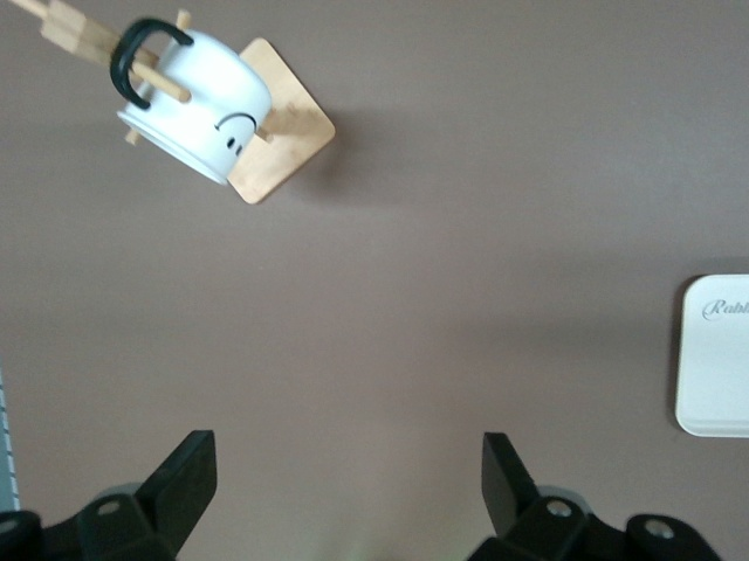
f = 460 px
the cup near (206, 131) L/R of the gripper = left
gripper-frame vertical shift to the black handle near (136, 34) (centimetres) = up: 21.8
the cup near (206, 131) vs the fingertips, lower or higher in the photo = higher
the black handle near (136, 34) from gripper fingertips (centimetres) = 30.8
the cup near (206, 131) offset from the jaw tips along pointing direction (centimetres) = 19.0
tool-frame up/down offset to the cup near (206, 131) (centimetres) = up: 16.2
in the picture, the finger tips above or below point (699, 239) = below
